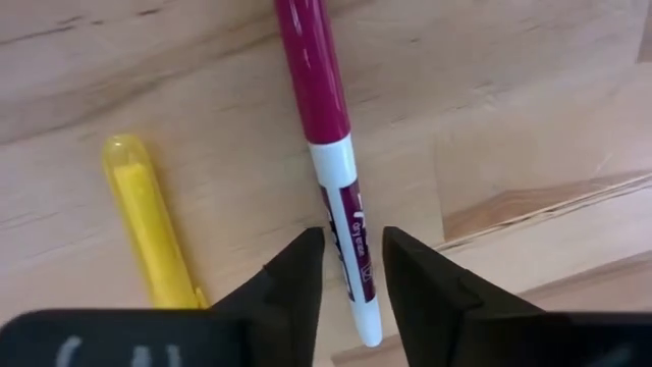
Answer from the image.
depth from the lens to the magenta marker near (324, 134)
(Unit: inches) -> 3.5 in
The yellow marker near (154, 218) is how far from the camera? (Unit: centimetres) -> 9.6 cm
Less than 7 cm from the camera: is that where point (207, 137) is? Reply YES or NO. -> NO
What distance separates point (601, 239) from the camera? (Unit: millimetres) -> 127 mm
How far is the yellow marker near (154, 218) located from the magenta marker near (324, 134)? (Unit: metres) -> 0.056 m
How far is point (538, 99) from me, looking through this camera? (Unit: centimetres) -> 9.8 cm
